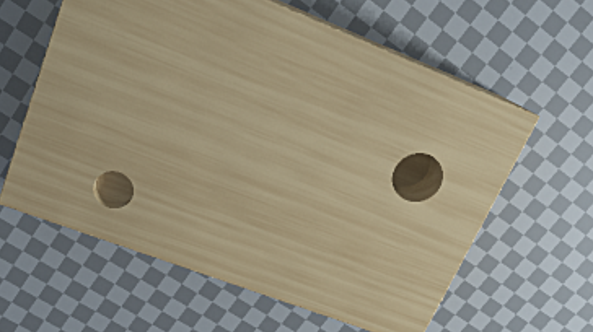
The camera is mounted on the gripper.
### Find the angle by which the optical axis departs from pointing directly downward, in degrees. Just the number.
18

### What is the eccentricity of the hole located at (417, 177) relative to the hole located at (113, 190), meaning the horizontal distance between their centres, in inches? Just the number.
5.4

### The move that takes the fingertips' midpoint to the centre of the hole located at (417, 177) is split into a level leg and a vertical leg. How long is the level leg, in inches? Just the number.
3.0

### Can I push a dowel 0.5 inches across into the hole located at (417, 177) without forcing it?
yep

